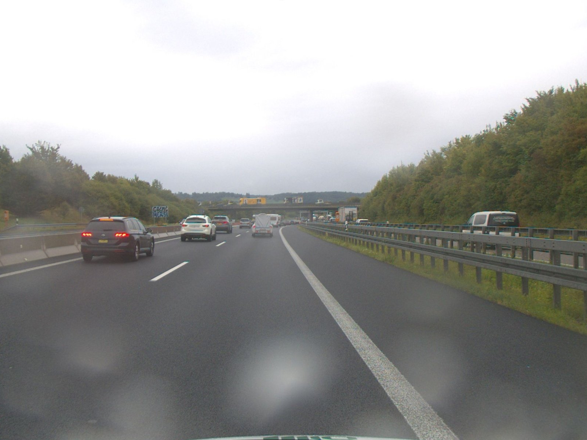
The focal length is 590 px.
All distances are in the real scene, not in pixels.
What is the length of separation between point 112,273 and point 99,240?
2.94 metres

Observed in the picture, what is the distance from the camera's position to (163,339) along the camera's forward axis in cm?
746

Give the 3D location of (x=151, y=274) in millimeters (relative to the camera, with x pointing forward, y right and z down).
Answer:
(15644, -3766, 1384)

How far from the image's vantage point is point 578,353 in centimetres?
703

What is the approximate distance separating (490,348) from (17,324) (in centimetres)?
630

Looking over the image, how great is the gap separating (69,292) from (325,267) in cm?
878

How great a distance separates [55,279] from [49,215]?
67.1 meters

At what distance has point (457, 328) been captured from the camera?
8.43m

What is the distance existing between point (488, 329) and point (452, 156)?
2953 inches

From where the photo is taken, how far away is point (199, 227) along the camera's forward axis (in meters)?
36.9

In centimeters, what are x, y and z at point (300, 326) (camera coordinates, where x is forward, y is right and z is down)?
(853, 10, 146)

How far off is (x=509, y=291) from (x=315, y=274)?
5404 millimetres

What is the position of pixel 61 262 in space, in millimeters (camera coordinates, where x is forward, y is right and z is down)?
(19156, -7578, 1314)

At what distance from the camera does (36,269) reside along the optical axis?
1671 centimetres

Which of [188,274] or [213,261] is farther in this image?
[213,261]

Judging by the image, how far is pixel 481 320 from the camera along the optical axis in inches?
364

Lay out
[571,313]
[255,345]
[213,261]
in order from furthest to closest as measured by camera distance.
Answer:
1. [213,261]
2. [571,313]
3. [255,345]

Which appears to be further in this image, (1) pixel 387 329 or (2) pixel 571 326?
(2) pixel 571 326

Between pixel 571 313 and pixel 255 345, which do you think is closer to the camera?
pixel 255 345

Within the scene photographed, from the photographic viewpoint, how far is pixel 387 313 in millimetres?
9771

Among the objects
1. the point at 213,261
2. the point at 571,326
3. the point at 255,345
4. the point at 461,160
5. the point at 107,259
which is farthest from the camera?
the point at 461,160

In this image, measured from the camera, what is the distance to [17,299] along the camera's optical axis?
35.3 feet

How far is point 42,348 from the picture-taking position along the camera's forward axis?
696cm
